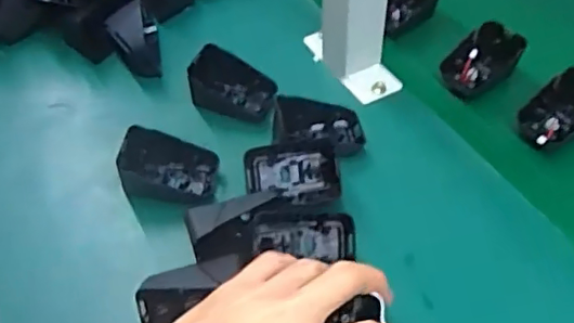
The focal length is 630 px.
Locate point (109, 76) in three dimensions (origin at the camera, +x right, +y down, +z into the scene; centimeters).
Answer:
(-16.1, -7.8, 57.6)

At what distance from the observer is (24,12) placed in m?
0.571

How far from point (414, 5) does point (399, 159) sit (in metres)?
0.199

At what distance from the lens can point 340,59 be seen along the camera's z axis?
1.822ft

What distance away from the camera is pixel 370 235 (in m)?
0.452

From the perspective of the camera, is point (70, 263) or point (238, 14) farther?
point (238, 14)

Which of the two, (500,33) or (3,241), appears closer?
(3,241)

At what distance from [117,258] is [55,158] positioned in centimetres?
11.0

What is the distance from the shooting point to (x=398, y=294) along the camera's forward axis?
0.430 meters

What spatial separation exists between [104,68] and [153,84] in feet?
0.170

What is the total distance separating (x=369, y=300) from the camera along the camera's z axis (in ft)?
1.240

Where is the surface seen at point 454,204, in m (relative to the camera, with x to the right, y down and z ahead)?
(0.122, 0.031, 0.461)

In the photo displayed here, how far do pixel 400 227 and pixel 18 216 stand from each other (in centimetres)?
28.0

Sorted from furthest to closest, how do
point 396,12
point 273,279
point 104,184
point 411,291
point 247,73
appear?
point 396,12 > point 247,73 > point 104,184 > point 411,291 > point 273,279

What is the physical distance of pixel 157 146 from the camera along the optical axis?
0.475 meters

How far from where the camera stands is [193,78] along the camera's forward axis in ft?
1.691

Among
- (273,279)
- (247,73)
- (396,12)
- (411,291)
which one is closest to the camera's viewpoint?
(273,279)

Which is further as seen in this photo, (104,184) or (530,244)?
(104,184)

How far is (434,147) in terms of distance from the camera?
0.493 metres

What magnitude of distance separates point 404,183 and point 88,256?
0.775ft

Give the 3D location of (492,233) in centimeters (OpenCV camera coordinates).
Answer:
(14.4, 5.0, 44.5)

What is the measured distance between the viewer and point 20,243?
0.464 m

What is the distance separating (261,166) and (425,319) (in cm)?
16.2
